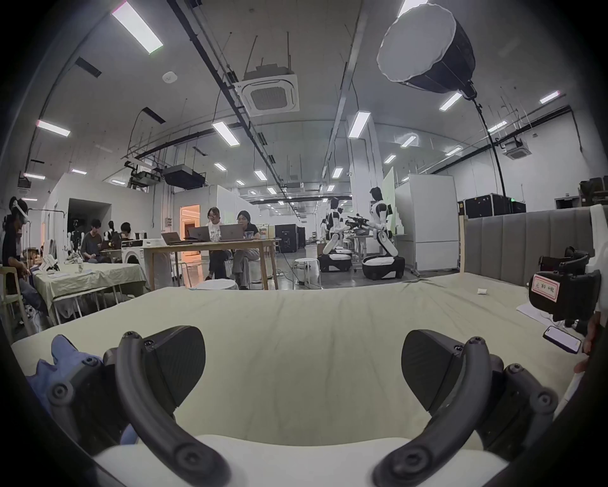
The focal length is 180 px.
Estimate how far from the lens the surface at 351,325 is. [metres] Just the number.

0.51

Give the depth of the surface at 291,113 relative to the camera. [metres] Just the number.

5.09

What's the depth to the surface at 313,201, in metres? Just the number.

8.53

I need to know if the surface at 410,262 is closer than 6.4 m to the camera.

yes

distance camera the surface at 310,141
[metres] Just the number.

6.85

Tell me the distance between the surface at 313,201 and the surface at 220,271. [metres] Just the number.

6.82

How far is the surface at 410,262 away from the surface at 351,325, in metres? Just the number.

3.01

